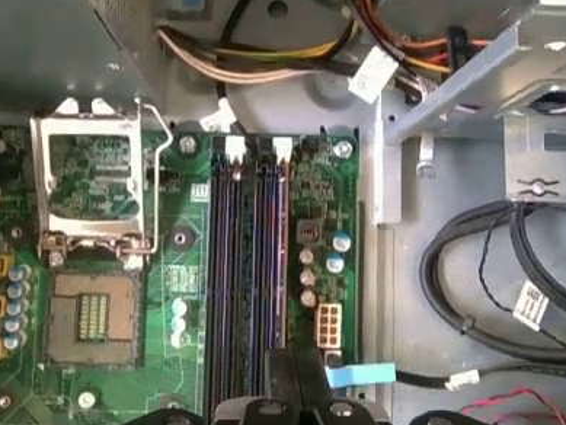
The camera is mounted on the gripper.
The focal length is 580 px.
closer to viewer the spot at pixel (x=48, y=360) vs the spot at pixel (x=143, y=25) - The spot at pixel (x=143, y=25)
the spot at pixel (x=291, y=232) camera distance - 262 millimetres
the spot at pixel (x=562, y=201) z-depth - 226 millimetres
the spot at pixel (x=111, y=313) depth (from camera) - 257 millimetres
the spot at pixel (x=92, y=203) to the spot at pixel (x=16, y=47) depth separation - 82 millimetres
3D distance between the spot at pixel (x=16, y=47) and the spot at pixel (x=111, y=313) - 126 millimetres
